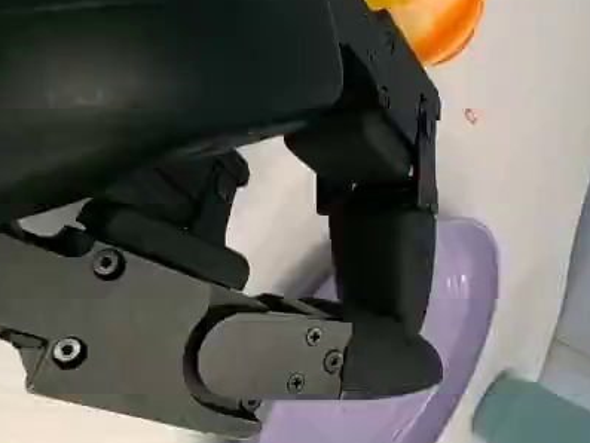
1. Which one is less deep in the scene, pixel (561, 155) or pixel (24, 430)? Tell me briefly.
Pixel (24, 430) is nearer.
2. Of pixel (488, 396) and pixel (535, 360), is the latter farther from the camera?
Yes
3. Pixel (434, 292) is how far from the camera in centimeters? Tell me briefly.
It's about 33.7 centimeters away.
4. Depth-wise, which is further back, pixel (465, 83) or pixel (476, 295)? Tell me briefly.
Pixel (476, 295) lies farther out.
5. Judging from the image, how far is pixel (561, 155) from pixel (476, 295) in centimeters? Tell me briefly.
Around 14.8 centimeters.
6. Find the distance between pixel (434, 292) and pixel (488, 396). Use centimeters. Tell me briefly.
Straight line: 21.9 centimeters.
